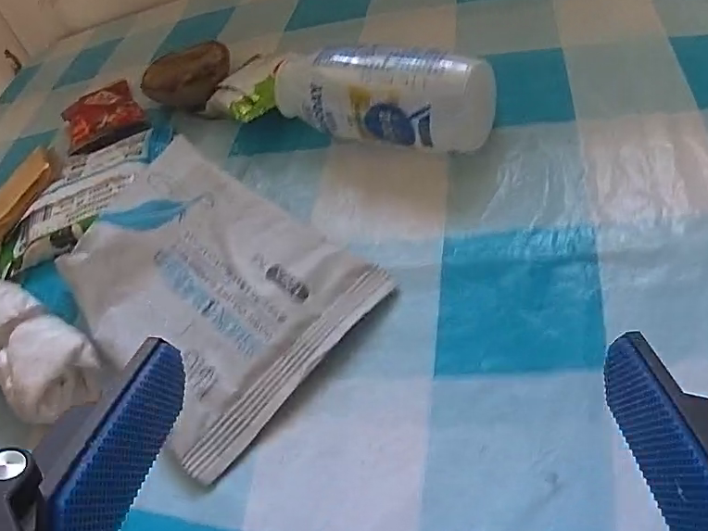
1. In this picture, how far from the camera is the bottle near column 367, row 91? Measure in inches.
8.8
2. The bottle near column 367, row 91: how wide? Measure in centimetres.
3.9
